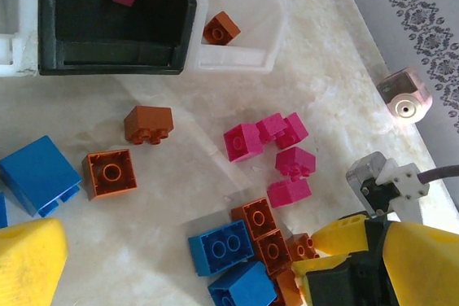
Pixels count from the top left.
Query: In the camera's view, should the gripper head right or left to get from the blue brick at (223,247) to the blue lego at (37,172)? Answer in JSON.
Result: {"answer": "left"}
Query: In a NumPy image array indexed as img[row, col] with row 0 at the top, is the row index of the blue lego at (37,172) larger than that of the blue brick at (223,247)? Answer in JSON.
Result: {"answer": "no"}
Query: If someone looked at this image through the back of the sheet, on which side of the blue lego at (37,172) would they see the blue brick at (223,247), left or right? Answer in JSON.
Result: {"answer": "left"}
